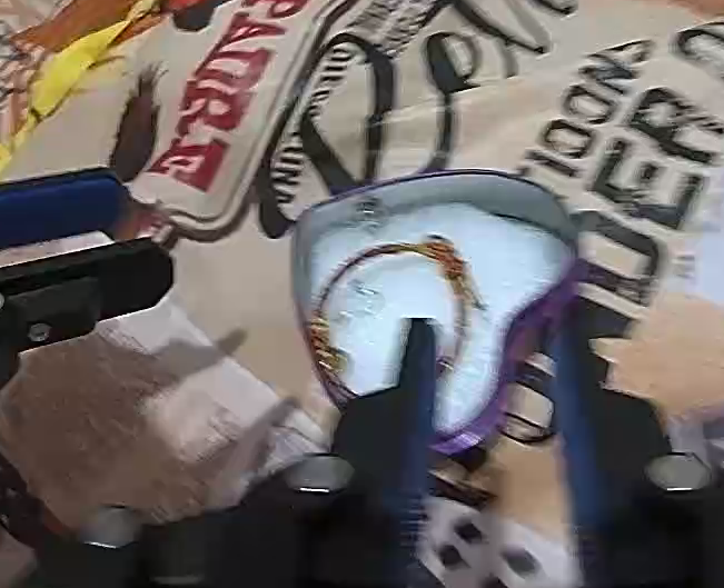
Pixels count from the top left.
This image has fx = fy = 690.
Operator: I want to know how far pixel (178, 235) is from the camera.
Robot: It's 11.4in away.
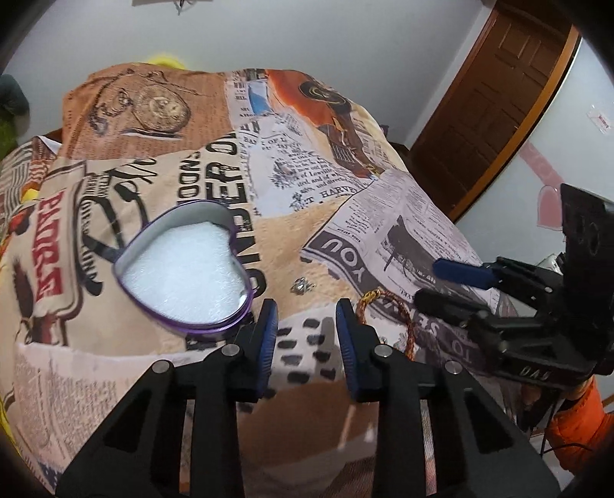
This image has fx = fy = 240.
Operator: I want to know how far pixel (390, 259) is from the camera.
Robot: It's 8.4in away.
